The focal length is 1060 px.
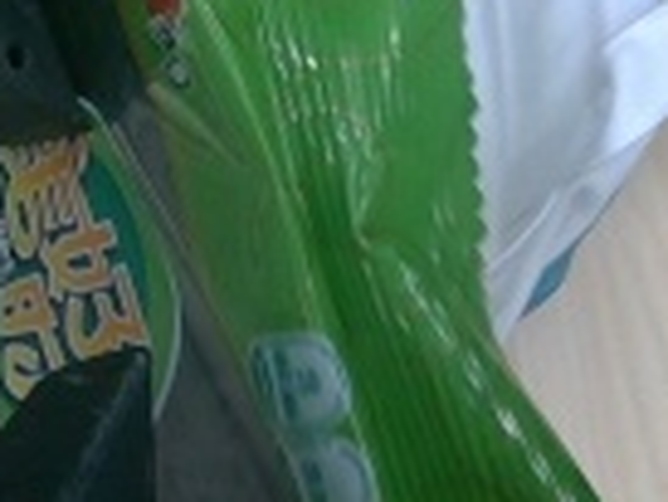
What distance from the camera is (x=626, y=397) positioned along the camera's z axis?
1.211ft

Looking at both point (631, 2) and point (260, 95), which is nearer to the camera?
point (260, 95)

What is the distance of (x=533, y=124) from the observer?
0.29 meters

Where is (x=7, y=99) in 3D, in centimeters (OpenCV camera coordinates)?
(-3.9, -1.8, 12.9)

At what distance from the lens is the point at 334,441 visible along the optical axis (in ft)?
0.36

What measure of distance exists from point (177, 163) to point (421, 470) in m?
0.04

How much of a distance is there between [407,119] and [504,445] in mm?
36

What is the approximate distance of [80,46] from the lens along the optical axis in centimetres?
13.0

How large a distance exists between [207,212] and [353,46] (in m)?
0.02

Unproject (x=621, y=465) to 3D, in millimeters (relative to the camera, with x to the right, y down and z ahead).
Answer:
(100, 75, 364)

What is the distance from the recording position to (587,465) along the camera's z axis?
14.19 inches

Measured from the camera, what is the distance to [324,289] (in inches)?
4.46

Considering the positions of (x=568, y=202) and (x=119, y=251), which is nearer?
(x=119, y=251)

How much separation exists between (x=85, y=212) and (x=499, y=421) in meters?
0.06

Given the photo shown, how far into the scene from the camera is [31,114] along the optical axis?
0.13 meters

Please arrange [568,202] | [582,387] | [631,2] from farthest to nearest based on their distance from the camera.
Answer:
1. [582,387]
2. [631,2]
3. [568,202]

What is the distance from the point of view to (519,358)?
362 millimetres

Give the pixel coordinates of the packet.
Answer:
[275, 265]
